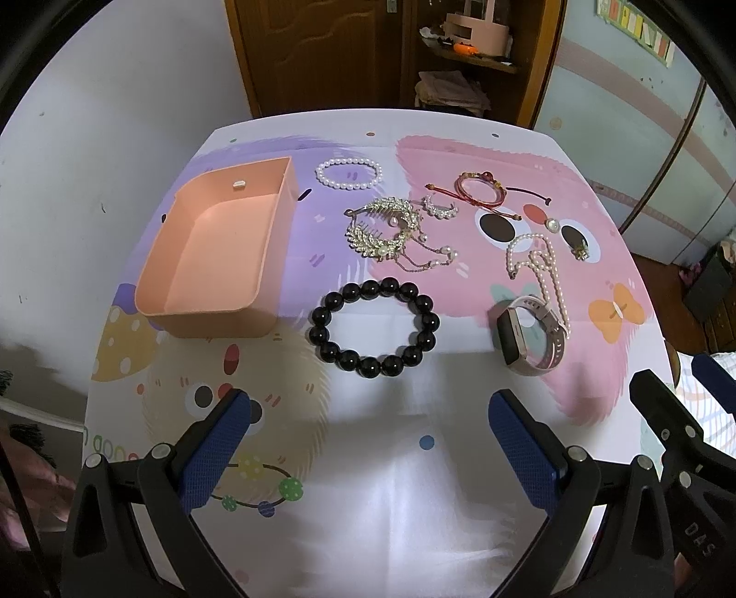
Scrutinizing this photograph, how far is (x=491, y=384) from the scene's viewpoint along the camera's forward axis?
0.642 ft

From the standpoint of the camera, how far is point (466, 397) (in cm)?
19.2

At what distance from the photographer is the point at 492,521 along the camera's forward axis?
14.7 cm

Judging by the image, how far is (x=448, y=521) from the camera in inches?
5.95

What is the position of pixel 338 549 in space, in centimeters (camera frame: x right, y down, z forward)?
(-1.9, 16.3, 14.3)

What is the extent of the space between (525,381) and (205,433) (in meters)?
0.215

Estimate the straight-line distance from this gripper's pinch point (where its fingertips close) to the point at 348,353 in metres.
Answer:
0.071

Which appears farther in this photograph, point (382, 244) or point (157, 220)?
point (157, 220)

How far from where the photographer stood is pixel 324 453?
0.578 feet

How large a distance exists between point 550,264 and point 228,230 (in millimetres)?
339

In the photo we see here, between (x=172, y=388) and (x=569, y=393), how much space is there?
1.107ft

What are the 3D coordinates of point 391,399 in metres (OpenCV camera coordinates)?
(0.018, 0.062, 0.193)

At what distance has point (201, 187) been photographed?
0.261 m

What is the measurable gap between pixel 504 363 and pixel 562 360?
0.203 feet

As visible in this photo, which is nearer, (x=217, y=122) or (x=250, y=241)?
(x=250, y=241)

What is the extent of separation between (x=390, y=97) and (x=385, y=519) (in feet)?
5.488

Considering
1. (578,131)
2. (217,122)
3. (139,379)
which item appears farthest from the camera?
(217,122)

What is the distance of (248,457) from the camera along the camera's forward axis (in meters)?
0.173

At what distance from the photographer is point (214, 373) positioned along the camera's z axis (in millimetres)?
202

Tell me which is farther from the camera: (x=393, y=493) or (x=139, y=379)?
(x=139, y=379)

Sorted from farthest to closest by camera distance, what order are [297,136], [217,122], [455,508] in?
[217,122] → [297,136] → [455,508]

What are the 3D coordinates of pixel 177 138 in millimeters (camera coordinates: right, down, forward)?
(-736, -678, 763)

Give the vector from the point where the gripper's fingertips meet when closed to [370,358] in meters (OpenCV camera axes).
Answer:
(0.003, -0.002, 0.068)

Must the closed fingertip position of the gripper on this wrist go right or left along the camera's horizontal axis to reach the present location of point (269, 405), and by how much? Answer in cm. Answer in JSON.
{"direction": "left", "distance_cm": 7.1}

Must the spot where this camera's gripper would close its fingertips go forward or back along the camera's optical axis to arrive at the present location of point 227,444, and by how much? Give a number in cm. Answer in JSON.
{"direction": "back", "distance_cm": 4.9}

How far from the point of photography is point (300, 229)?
26.7cm

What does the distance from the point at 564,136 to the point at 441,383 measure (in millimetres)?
1076
